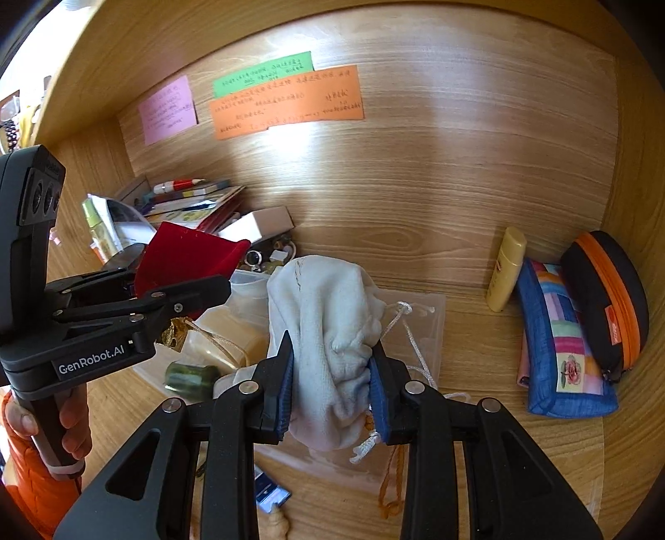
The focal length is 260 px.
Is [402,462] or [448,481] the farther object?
[402,462]

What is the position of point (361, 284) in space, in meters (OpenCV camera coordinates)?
(0.014, 0.003, 0.109)

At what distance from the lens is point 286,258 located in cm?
32.3

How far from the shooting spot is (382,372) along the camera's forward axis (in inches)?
3.40

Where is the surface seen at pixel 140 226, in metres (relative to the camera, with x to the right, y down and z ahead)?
(-0.250, -0.067, 0.271)

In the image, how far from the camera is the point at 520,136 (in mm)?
182

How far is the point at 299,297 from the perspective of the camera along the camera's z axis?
0.108 meters

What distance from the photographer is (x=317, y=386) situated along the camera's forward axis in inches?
3.47

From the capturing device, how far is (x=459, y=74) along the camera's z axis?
169 mm

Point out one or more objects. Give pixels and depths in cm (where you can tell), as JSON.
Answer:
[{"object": "yellow bottle", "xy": [504, 270], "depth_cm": 23.7}, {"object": "black-orange case", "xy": [607, 299]}, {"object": "pale block", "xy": [228, 335], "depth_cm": 22.8}, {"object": "patchwork pouch", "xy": [561, 345]}, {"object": "bin", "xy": [433, 307], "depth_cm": 20.0}, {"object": "white drawstring pouch", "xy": [323, 316], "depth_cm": 10.2}]

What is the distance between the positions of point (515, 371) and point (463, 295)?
0.128 metres

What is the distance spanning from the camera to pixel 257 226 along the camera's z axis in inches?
11.31

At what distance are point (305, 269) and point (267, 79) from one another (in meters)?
0.264

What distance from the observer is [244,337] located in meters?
0.228

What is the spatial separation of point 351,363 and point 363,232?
0.251 meters

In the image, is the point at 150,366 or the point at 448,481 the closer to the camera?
the point at 448,481

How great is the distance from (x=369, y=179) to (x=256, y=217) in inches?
5.49

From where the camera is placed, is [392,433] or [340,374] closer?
[392,433]
